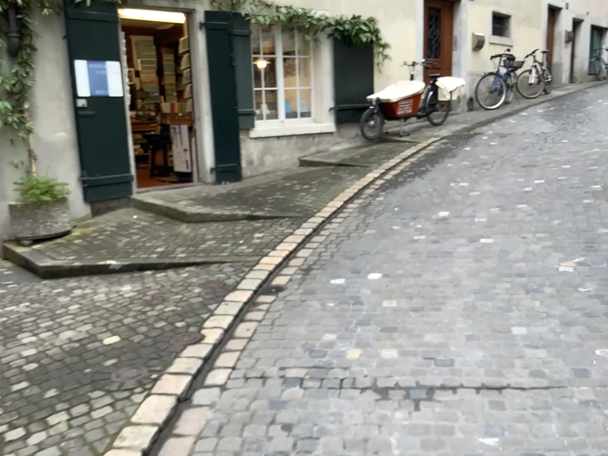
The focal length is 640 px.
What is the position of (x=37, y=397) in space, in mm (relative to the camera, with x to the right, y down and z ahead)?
(-1320, 842, 3115)

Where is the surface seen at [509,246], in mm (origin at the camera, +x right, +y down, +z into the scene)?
(1576, 144, 4959)

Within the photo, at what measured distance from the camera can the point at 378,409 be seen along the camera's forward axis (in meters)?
2.87

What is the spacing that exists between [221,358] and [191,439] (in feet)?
2.53

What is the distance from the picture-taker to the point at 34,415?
295 cm

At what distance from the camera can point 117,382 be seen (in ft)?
10.5

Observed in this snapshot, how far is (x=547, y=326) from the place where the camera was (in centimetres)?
356

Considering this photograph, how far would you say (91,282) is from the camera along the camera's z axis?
16.2 ft

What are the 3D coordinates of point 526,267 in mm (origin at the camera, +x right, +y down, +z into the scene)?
(1549, 275, 4489)

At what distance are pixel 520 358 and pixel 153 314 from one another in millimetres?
2248

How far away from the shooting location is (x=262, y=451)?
2.61 m

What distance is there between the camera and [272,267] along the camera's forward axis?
4.98 m

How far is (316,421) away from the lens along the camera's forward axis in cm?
281

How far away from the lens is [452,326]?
3672mm

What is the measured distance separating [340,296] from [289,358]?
94 cm
